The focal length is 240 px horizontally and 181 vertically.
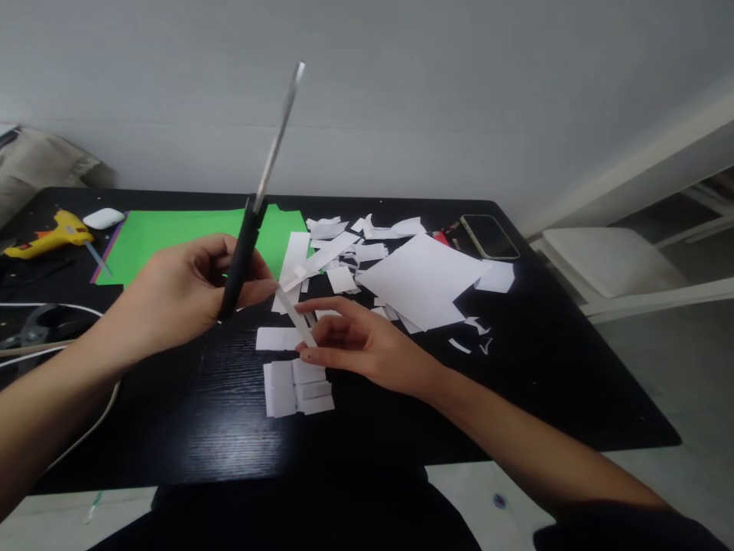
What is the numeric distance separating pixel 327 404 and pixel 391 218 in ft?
1.470

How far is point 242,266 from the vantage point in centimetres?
14.3

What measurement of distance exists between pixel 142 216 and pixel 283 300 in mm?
430

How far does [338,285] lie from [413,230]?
0.743ft

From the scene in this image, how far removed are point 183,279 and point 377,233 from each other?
39.8 cm

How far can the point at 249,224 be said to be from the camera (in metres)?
0.135

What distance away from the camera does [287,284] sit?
1.211 feet

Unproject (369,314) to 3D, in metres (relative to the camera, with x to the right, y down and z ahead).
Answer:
(0.001, 0.049, 0.236)

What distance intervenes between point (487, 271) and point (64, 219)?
0.740m

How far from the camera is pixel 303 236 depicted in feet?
1.445

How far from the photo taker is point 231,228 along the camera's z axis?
43.1cm

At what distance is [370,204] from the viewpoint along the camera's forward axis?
0.562m

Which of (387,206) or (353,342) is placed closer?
(353,342)

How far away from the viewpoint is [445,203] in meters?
0.599

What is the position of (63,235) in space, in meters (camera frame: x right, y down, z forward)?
(-0.490, -0.086, 0.300)

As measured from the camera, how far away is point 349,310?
0.782ft

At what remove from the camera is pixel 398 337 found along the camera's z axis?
22.6 cm

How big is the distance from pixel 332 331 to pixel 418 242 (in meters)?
0.313

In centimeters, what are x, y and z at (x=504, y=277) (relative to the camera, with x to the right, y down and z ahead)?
(23.0, 0.4, 48.2)
